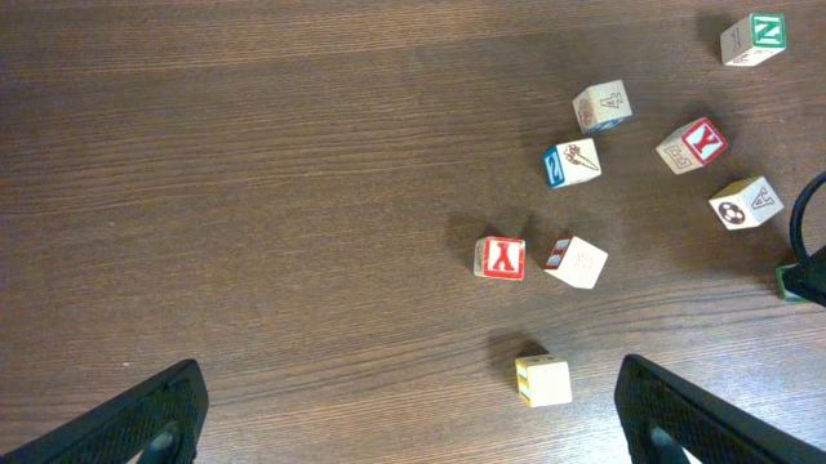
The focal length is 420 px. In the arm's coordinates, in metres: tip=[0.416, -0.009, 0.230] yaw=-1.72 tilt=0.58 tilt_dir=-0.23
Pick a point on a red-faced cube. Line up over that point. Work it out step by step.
Red-faced cube: pixel (500, 251)
Spot straight below the gripper: (394, 311)
Offset right in the image ≈ 0.077 m
Offset up in the image ≈ 0.046 m
Image right, in the arm's axes = (cos(yaw), sin(yaw)) = (cos(-1.72), sin(-1.72)) = (-0.149, -0.989)
Image up, in the arm's axes = (-sin(yaw), cos(yaw)) = (0.989, -0.149)
Move = offset right × image right + offset up × image up = 0.077 × (-0.149, -0.989) + 0.046 × (0.989, -0.149) = (0.034, -0.083) m
Target = tip + move = (0.416, -0.009) + (0.034, -0.083) = (0.450, -0.092) m
Length of the move = √(0.034² + (-0.083)²) = 0.090 m
Lined up to begin with (within 0.02 m)? 0.090 ≥ 0.02, so no
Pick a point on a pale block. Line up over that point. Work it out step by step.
Pale block: pixel (543, 378)
Spot straight below the gripper: (394, 311)
Offset right in the image ≈ 0.109 m
Offset up in the image ≈ -0.045 m
Image right, in the arm's axes = (cos(yaw), sin(yaw)) = (cos(-1.72), sin(-1.72)) = (-0.149, -0.989)
Image up, in the arm's axes = (-sin(yaw), cos(yaw)) = (0.989, -0.149)
Move = offset right × image right + offset up × image up = 0.109 × (-0.149, -0.989) + (-0.045) × (0.989, -0.149) = (-0.061, -0.101) m
Target = tip + move = (0.416, -0.009) + (-0.061, -0.101) = (0.355, -0.110) m
Length of the move = √((-0.061)² + (-0.101)²) = 0.118 m
Lined up to begin with (within 0.02 m)? 0.118 ≥ 0.02, so no
